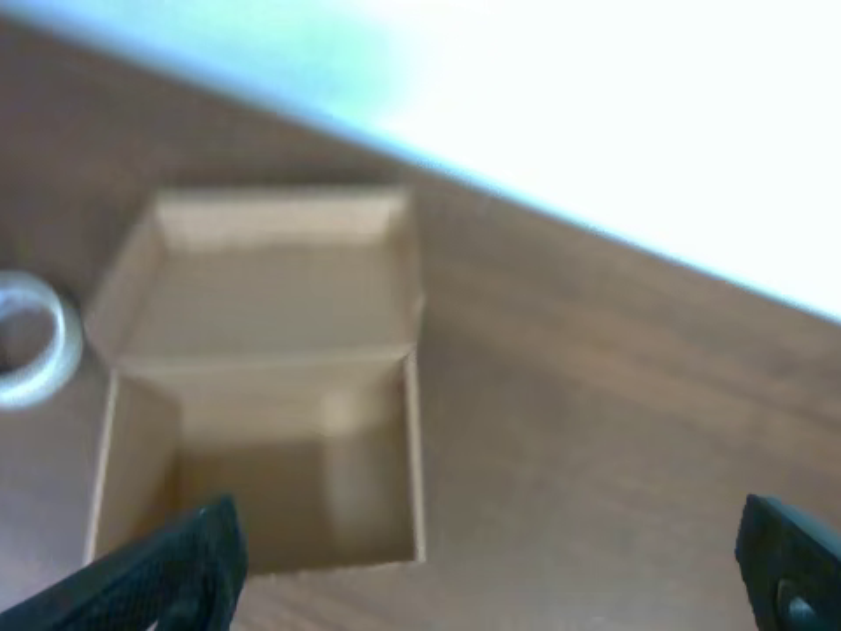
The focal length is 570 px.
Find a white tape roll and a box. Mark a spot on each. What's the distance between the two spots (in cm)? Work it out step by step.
White tape roll: pixel (0, 295), depth ≈ 45.6 cm
Box: pixel (253, 314), depth ≈ 39.8 cm
Difference across the image ≈ 23.2 cm
Depth difference = 45.6 − 39.8 = 5.8 cm
Total distance = √(difference across the image² + depth difference²) = √(23.2² + 5.8²) = 23.9 cm
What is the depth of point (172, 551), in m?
0.074
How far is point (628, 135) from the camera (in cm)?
43.2
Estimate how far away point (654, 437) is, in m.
0.483
